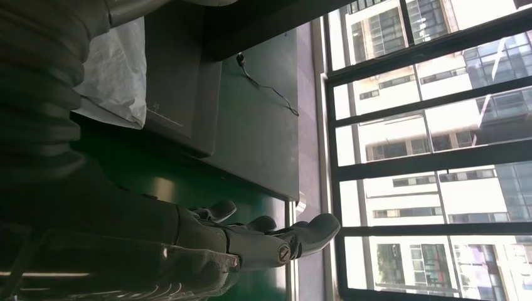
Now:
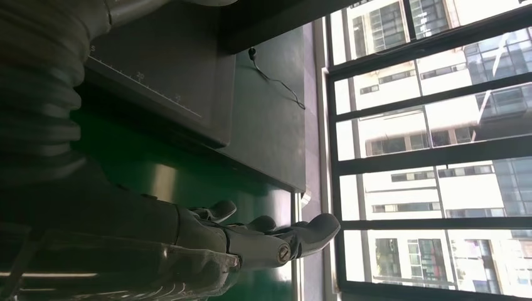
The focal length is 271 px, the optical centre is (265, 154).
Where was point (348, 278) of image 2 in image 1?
[349, 286]
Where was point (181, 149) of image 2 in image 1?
[166, 158]
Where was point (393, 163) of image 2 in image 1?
[393, 169]
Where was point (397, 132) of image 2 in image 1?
[398, 136]
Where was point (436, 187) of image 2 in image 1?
[438, 191]
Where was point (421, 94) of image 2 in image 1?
[421, 99]
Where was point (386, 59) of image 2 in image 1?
[385, 64]
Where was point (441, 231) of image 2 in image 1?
[444, 237]
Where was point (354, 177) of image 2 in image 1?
[355, 182]
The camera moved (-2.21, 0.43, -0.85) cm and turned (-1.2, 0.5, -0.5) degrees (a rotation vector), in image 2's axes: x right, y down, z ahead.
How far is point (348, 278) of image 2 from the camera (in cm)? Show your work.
Match in image 1: (349, 286)
Lens distortion: small
Without the rotation = (349, 286) rotated by (1.2, -0.5, 0.5) degrees = (344, 279)
Shift in x = 344 - 348 = -4 px, too small to triangulate
Depth by eye ≈ 177.1 cm
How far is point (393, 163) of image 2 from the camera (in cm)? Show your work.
Match in image 1: (393, 169)
Lens distortion: small
Without the rotation = (393, 169) rotated by (1.2, -0.5, 0.5) degrees = (390, 164)
Shift in x = 390 - 393 = -3 px, too small to triangulate
Depth by eye ≈ 181.9 cm
